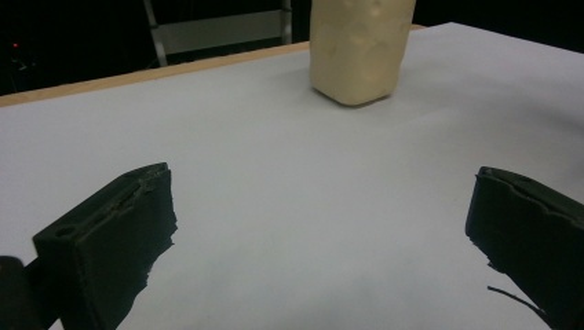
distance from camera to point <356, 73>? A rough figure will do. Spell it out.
thirty centimetres
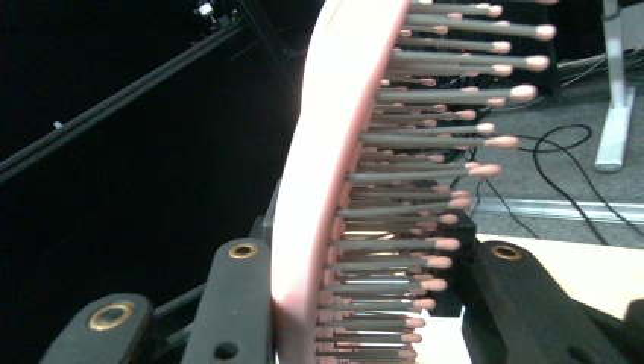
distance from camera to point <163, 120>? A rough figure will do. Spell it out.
one hundred five centimetres
